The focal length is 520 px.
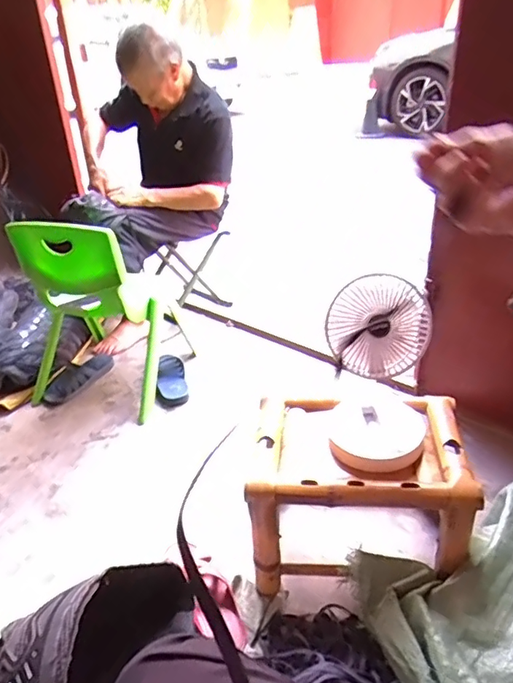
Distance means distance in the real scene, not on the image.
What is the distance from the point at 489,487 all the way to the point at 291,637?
567mm

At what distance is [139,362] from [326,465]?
971mm

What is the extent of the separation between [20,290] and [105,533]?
1.27 metres

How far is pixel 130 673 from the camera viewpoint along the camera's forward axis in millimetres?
401

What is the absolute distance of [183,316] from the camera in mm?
1691

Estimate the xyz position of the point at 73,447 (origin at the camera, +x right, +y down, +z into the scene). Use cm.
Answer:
(-47.1, 27.4, 133.8)

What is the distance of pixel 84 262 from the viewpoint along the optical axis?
1278 millimetres

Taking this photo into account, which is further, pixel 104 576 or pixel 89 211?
pixel 89 211

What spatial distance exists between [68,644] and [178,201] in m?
1.48

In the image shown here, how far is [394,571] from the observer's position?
0.88 meters

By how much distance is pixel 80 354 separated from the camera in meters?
1.73

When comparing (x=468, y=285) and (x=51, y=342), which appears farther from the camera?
(x=51, y=342)

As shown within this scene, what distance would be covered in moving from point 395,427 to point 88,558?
648 millimetres

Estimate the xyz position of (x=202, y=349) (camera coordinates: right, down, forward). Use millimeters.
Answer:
(-176, 25, 1679)

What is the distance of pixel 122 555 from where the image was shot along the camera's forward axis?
1021mm

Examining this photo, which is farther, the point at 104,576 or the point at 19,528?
the point at 19,528

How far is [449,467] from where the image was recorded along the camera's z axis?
83.0cm

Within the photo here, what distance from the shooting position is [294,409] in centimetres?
100.5

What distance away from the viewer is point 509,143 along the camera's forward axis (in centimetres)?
40.4

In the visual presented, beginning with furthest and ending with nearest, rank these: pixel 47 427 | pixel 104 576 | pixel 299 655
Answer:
pixel 47 427
pixel 299 655
pixel 104 576

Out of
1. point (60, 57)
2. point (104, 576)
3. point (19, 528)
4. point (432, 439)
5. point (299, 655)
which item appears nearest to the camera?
point (104, 576)

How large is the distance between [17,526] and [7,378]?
0.53 meters

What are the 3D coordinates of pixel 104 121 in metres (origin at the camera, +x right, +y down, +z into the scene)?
(-0.525, -0.759, 1.790)
